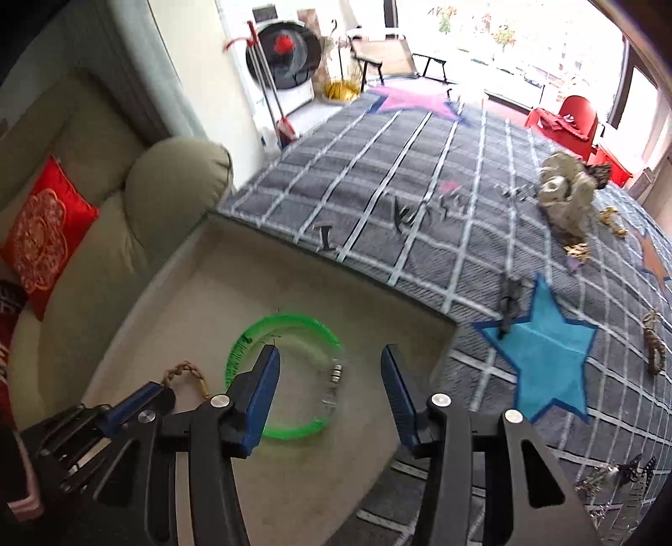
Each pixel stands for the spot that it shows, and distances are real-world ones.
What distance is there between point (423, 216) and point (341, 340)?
0.127 meters

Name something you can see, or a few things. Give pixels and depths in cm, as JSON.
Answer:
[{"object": "checked cloth", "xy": [420, 177], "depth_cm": 23.2}]

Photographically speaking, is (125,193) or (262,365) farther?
(125,193)

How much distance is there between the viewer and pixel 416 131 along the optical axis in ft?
0.917

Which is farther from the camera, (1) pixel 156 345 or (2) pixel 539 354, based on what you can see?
(1) pixel 156 345

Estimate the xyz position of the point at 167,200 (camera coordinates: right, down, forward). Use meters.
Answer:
(-0.297, -0.158, 0.390)

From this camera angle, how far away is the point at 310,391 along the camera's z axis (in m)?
0.149

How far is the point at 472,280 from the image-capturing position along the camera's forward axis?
17.3cm

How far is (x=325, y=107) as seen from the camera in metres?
1.508

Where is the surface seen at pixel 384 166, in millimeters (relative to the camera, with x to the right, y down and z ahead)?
(58, -127, 246)

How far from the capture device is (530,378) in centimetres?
13.1

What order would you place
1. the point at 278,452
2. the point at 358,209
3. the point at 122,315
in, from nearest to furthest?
the point at 278,452, the point at 358,209, the point at 122,315

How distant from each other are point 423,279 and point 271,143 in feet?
4.232

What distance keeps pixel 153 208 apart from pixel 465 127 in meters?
0.543

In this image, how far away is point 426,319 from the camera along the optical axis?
5.29 inches

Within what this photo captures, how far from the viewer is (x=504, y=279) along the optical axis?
16.8cm

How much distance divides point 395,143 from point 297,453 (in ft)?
1.044

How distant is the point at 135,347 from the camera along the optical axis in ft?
0.571
